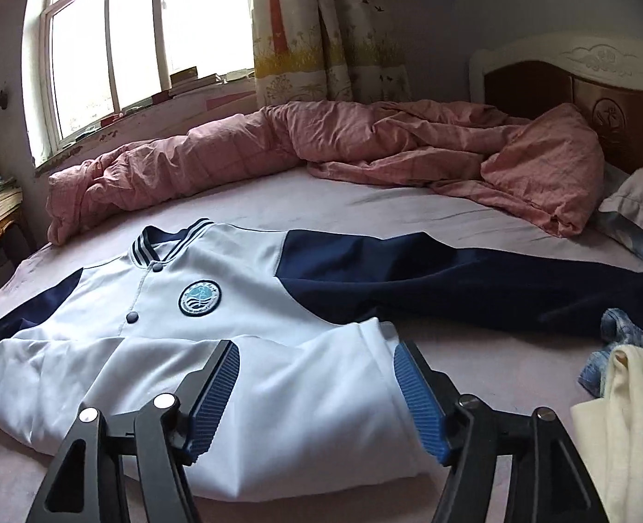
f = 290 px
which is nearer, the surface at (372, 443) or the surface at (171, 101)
surface at (372, 443)

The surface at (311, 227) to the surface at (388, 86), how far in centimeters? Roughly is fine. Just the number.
84

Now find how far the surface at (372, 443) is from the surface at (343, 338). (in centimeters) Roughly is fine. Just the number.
8

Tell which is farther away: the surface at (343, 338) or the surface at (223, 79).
surface at (223, 79)

